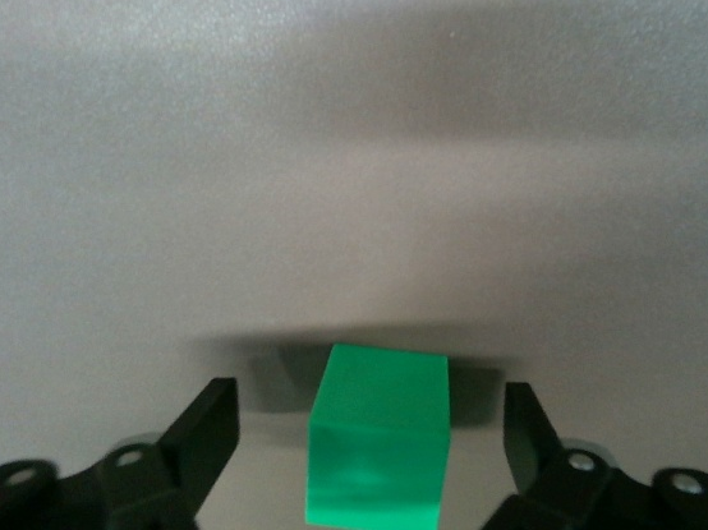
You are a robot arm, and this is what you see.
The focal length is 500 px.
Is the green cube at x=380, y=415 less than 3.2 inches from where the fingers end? yes
